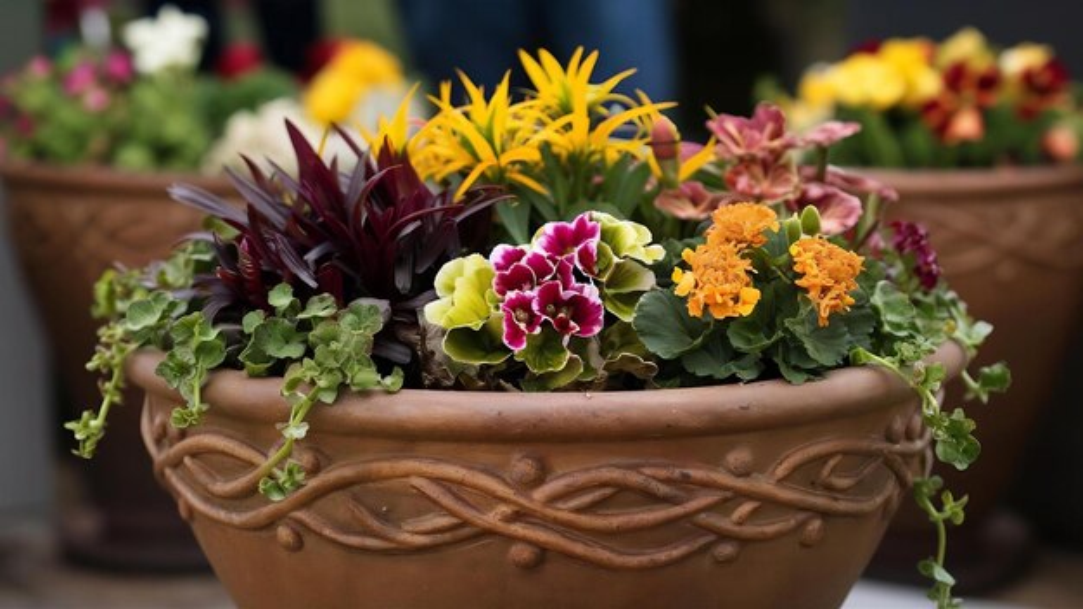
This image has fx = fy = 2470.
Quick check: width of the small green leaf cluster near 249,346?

Probably around 15 cm.

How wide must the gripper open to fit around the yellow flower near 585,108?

It's about 8 cm across.

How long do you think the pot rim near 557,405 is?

Looks like 39 cm.

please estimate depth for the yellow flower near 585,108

131 cm.

